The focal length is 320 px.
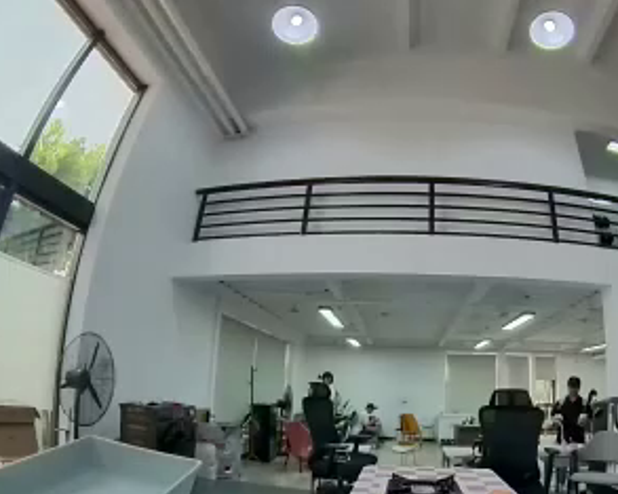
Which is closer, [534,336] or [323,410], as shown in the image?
[323,410]

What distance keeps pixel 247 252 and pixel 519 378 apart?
540.1cm

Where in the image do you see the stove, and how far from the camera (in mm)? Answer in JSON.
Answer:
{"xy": [418, 488], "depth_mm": 667}

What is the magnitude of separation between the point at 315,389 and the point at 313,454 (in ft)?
2.070

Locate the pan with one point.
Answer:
(79, 488)

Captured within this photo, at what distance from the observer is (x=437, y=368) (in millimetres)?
5502

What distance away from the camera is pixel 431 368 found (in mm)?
5537

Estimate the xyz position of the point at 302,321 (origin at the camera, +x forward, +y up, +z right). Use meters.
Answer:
(6.246, -1.453, -0.153)

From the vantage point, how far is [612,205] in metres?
3.302

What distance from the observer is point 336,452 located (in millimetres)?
2360

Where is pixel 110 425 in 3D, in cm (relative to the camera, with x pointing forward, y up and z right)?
(280.3, -163.7, -215.1)

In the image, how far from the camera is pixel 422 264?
3.322m

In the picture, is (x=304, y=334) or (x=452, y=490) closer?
(x=452, y=490)

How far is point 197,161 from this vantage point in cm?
481.3

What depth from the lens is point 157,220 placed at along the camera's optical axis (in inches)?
156.98

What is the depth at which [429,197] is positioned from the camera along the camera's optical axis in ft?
12.693

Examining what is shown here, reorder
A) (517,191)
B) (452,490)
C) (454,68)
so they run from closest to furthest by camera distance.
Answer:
(452,490)
(517,191)
(454,68)

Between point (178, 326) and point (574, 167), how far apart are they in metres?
5.933

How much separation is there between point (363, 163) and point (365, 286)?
67.39 inches
